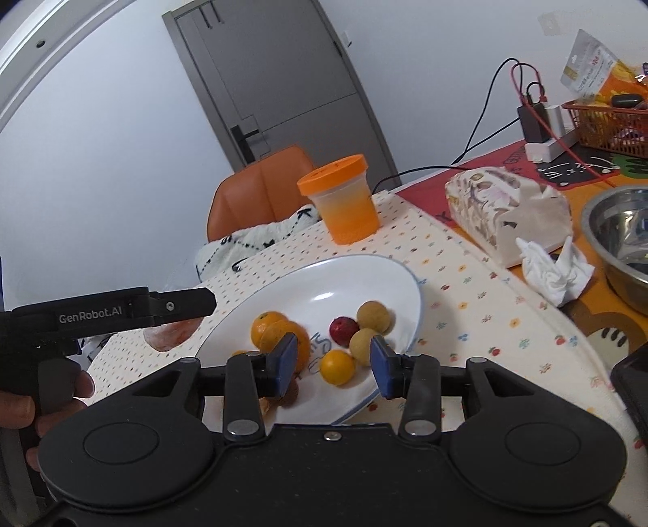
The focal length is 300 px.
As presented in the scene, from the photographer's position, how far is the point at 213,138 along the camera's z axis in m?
1.529

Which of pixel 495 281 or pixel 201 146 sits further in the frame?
pixel 201 146

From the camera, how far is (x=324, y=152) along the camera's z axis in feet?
5.505

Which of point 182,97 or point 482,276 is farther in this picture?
point 182,97

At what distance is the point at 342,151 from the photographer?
169.7cm

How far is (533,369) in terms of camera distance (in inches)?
5.76

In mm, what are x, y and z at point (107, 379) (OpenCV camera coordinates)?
(-382, 189, 382)

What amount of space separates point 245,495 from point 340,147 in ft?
5.943

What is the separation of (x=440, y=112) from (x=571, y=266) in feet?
3.475

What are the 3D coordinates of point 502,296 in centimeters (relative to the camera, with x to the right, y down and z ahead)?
(13.0, 2.1, 20.5)

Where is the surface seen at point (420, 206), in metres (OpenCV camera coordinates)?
(0.134, -0.094, 0.446)

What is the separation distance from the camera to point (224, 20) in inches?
48.98

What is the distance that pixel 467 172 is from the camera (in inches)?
11.22

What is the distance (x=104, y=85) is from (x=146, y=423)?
2146 millimetres

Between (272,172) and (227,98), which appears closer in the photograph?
(272,172)

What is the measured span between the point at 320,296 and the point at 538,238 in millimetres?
214

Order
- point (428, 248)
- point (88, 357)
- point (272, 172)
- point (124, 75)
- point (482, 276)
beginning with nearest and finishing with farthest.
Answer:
point (482, 276) < point (428, 248) < point (272, 172) < point (124, 75) < point (88, 357)

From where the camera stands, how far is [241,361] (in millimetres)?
87

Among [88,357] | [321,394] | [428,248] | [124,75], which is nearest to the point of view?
[321,394]

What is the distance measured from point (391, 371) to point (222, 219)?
1011 millimetres

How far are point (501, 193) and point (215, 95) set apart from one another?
1.706 meters

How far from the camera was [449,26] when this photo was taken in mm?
654

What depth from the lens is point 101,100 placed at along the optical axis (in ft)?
4.077
